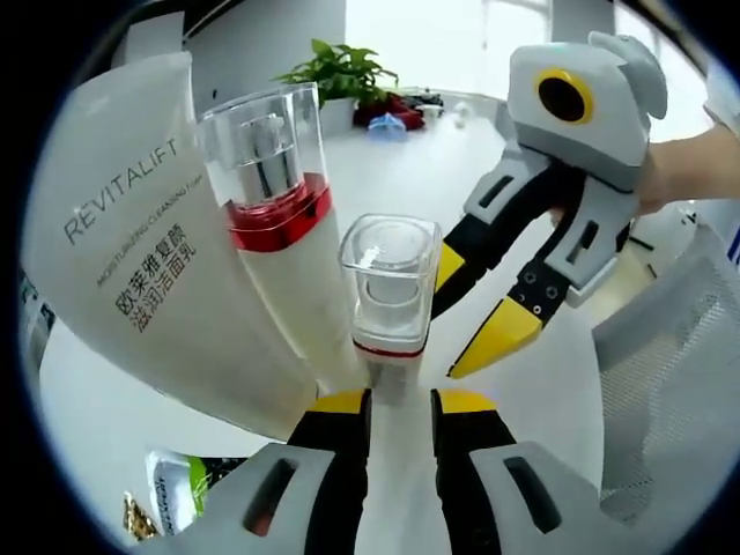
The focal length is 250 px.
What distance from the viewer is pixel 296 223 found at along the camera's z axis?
0.071m

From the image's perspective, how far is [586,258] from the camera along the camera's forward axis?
0.083 m

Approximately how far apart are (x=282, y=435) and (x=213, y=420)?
0.324ft

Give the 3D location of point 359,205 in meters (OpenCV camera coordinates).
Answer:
(-0.048, -0.110, 0.325)

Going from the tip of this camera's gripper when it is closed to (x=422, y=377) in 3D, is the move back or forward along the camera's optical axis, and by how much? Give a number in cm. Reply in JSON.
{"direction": "forward", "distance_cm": 3.7}

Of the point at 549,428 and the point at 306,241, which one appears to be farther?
the point at 549,428

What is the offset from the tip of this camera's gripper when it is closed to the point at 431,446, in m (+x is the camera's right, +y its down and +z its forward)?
(0.026, 0.051, 0.003)

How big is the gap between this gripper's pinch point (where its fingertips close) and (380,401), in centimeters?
3.6

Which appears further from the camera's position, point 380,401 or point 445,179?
point 445,179

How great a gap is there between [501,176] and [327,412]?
14.7cm

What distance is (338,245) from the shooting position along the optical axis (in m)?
0.098

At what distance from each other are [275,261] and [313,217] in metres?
0.019

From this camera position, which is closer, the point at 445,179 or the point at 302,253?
the point at 302,253

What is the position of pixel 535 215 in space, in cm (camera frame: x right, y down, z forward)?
(8.5, -4.1, 12.5)

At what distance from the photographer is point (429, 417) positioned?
0.141 meters

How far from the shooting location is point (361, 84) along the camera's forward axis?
0.592 metres

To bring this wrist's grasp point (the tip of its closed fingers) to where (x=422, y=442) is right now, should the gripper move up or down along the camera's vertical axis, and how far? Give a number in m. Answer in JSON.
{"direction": "down", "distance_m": 0.048}

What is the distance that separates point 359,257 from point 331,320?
50mm

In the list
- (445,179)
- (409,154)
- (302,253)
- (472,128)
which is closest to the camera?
(302,253)

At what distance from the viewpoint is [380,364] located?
9.1 cm

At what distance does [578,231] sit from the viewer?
88 mm

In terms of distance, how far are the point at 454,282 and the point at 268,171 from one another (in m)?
0.098

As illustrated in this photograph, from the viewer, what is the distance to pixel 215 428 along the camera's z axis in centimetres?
12.1

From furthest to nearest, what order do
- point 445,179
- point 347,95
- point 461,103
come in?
point 461,103 → point 347,95 → point 445,179

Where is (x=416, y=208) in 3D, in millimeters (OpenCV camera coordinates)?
(31, -103, 319)

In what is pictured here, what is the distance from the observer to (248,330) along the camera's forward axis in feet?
0.206

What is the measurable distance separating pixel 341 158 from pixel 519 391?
0.527 meters
